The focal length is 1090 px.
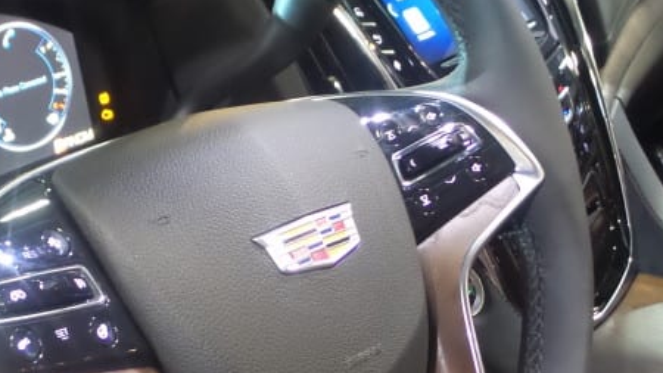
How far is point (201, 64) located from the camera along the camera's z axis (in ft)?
4.11

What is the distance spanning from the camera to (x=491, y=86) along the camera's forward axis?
973 millimetres

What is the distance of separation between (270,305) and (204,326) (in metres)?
0.05

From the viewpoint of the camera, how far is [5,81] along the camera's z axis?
1098 mm

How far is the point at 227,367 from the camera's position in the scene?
2.45 ft

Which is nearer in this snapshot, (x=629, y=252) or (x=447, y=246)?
(x=447, y=246)

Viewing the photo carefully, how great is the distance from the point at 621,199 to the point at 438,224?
82 cm

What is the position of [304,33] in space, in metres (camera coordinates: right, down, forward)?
(-0.03, -0.17, 1.21)

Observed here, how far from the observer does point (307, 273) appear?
2.60ft

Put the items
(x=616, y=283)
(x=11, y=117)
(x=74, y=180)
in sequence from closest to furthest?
1. (x=74, y=180)
2. (x=11, y=117)
3. (x=616, y=283)

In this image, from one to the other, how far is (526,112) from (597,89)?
727 mm

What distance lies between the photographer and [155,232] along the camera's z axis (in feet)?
2.49

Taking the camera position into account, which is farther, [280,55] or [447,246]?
[280,55]

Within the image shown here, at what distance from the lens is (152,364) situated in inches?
29.0

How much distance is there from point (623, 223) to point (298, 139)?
91cm

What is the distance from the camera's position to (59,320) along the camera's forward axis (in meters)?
0.69

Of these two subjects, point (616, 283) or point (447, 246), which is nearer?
point (447, 246)

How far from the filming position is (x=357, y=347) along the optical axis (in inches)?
31.4

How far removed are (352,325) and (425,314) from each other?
0.26 ft

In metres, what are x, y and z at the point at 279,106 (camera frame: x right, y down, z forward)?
(-0.04, -0.06, 0.90)

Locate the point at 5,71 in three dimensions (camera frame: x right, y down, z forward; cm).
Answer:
(-33, -12, 110)

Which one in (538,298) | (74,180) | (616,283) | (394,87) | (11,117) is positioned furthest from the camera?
(616,283)
